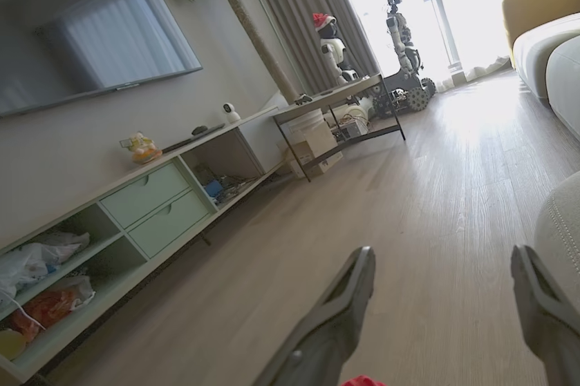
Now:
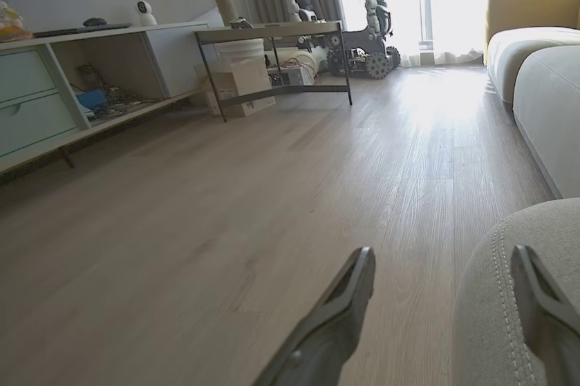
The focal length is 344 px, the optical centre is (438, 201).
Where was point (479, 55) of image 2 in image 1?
[506, 60]
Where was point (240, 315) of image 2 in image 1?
[374, 318]
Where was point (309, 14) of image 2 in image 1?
[350, 73]
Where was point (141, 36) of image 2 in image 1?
[235, 131]
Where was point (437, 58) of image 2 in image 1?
[468, 75]
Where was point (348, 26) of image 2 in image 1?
[384, 73]
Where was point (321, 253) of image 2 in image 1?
[419, 262]
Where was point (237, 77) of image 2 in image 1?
[310, 143]
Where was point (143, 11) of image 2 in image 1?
[228, 111]
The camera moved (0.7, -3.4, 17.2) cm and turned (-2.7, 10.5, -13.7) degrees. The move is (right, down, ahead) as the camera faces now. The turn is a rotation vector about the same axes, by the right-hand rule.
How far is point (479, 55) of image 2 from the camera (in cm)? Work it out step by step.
In image 1: (506, 60)
Lens distortion: small
Corrected for the turn = (506, 60) rotated by (2.7, -10.5, 13.7) degrees = (476, 58)
Disparity in x = 476 - 479 = -3 px, too small to triangulate
Depth by eye ≈ 353.1 cm
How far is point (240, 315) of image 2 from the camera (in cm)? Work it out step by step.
In image 1: (374, 318)
Lens distortion: small
Corrected for the turn = (374, 318) rotated by (2.7, -10.5, 13.7) degrees = (282, 280)
Disparity in x = 282 - 240 = 42 px
Pixels from centre = 282 - 438 = -156 px
Depth = (focal length * move right - pixels from centre * move ahead) / disparity = (344 * 0.7 - (-156) * 17.2) / 42 = (240.8 - (-2683.2)) / 42 = 2924 / 42 = 69.6 cm
